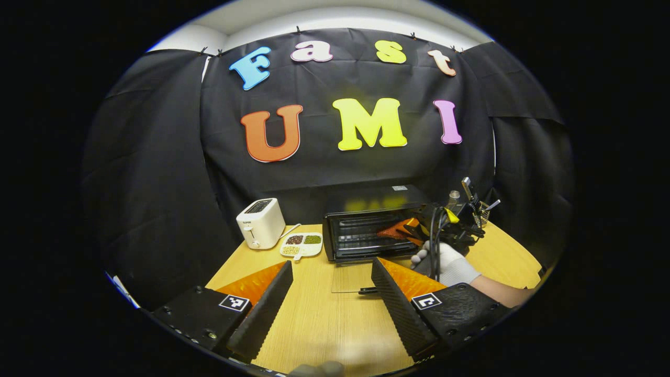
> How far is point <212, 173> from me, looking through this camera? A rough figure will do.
66 cm.
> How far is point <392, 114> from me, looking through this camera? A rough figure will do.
67 cm.
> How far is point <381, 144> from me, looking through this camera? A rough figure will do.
71 cm.
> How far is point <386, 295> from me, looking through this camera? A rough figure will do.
10 cm.
